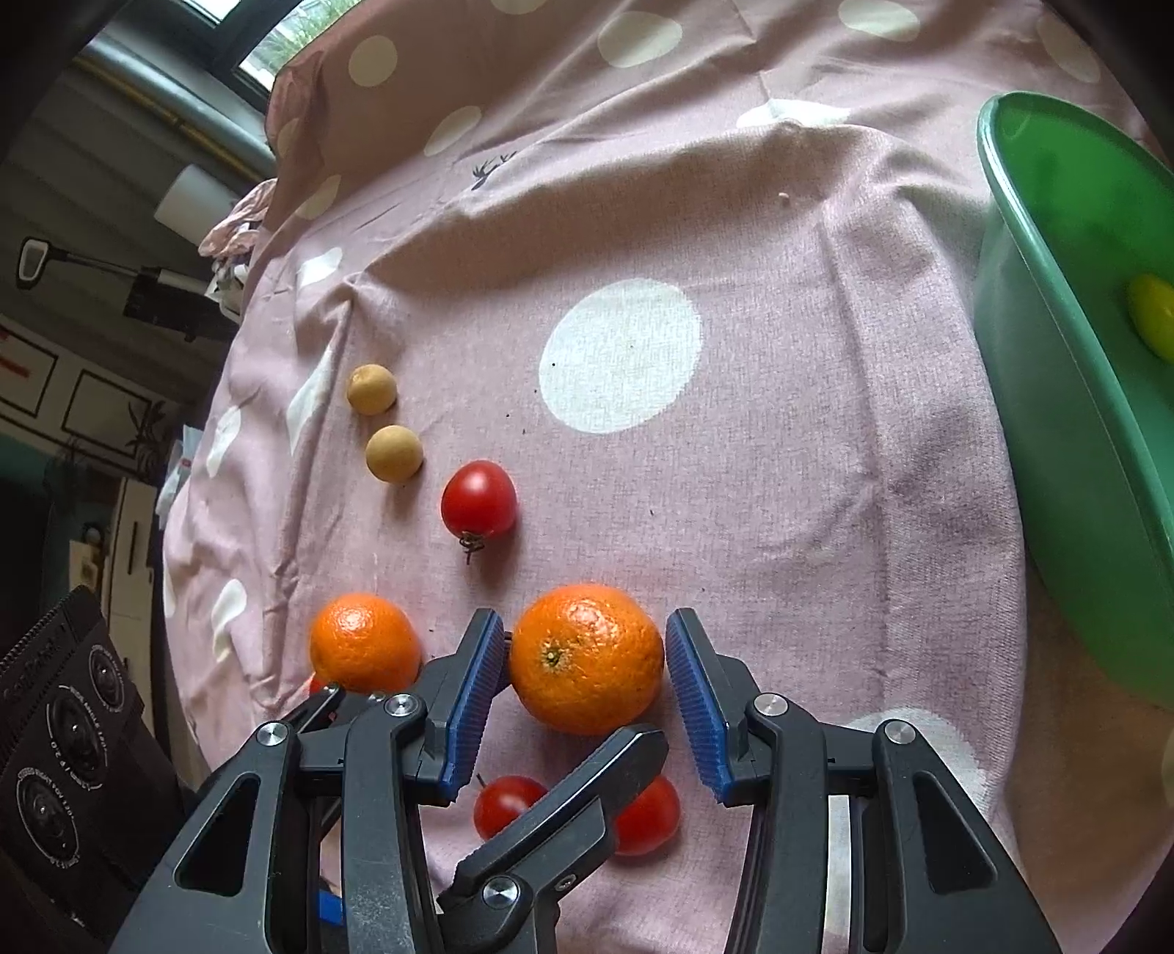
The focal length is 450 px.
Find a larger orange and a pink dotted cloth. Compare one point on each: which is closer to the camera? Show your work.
Larger orange: at (587, 654), depth ~ 10.4 cm
Pink dotted cloth: at (734, 514), depth ~ 13.1 cm
Depths: 10.4 < 13.1
Closer: larger orange
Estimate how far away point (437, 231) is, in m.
0.197
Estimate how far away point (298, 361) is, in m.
0.277
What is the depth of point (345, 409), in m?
0.212
